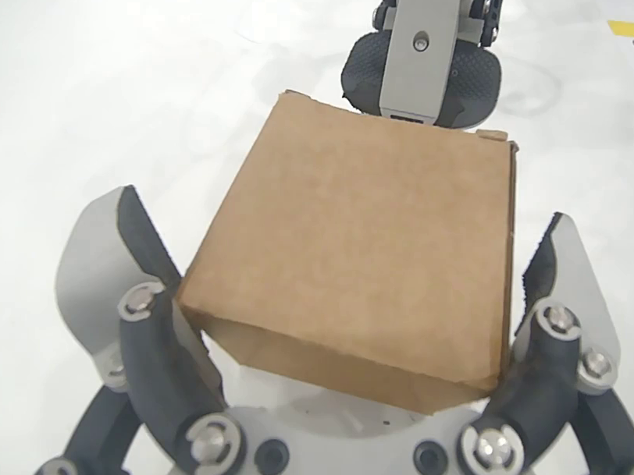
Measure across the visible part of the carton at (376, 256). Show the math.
Physical size: about 8.0 cm
Opposite edges: (210, 225), (510, 282)
Apparent size = sqrt((510 - 210)^2 + (282 - 225)^2) = 305 px
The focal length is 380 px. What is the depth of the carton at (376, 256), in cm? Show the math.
Distance = focal length * physical size / apparent size = 380 * 8.0 / 305 = 10.0 cm
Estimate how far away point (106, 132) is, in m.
0.226
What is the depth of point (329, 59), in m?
0.274
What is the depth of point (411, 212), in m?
0.104
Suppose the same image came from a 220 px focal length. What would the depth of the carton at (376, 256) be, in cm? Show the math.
Distance = focal length * physical size / apparent size = 220 * 8.0 / 305 = 5.8 cm
